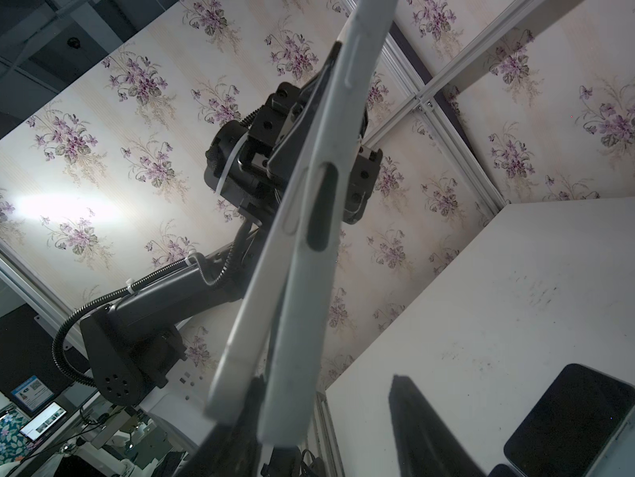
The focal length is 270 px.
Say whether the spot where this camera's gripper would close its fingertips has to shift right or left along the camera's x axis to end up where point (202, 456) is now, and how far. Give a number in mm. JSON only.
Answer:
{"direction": "left", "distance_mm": 28}

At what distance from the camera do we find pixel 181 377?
383mm

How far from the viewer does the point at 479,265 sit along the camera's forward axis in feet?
2.08

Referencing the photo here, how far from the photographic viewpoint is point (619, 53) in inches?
16.05

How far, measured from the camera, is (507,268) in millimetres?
563

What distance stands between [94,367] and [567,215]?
0.85m

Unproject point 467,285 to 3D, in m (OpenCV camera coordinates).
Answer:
(0.350, 0.101, 0.611)

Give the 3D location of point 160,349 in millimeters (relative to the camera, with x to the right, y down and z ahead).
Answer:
(-216, 143, 378)

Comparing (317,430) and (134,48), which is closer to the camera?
(317,430)

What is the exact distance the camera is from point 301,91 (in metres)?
0.20

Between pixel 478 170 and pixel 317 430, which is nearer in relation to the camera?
pixel 317 430

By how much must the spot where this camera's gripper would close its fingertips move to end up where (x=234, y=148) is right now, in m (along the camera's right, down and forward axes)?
(-0.081, -0.130, 0.163)

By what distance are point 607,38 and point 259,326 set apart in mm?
673

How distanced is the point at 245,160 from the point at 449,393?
18.59 inches

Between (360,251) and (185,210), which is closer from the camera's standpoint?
(185,210)

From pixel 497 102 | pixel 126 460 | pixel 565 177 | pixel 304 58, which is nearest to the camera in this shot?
pixel 565 177

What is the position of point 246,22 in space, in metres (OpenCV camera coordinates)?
(-0.183, -0.523, 0.691)

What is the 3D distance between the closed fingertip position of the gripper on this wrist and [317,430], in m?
0.63

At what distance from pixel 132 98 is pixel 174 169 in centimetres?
17.9

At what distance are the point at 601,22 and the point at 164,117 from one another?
2.870 feet

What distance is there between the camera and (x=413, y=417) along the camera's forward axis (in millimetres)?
72

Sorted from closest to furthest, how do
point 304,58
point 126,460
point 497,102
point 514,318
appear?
1. point 514,318
2. point 497,102
3. point 304,58
4. point 126,460

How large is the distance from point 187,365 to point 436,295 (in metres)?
0.56

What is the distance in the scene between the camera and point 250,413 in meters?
0.07

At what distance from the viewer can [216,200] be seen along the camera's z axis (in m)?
0.71

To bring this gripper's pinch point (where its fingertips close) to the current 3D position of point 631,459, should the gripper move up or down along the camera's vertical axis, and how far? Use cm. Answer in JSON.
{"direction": "down", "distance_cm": 15.1}

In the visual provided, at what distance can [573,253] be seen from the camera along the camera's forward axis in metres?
0.47
